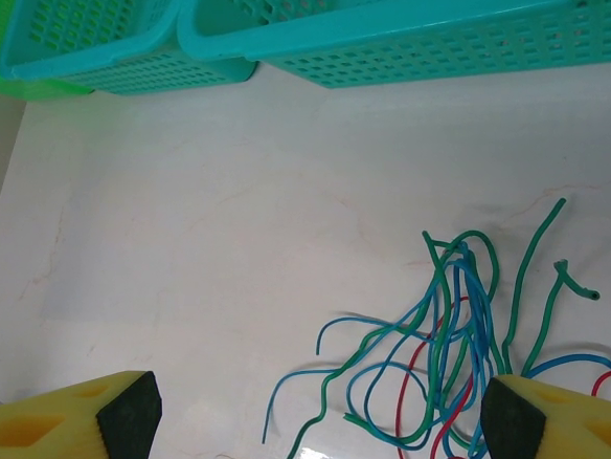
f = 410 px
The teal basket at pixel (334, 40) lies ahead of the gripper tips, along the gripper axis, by 12.5 cm.
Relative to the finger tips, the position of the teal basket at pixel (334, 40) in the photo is higher.
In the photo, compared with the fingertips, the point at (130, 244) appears higher.
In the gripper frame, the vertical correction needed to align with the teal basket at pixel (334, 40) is 7.2 cm up.
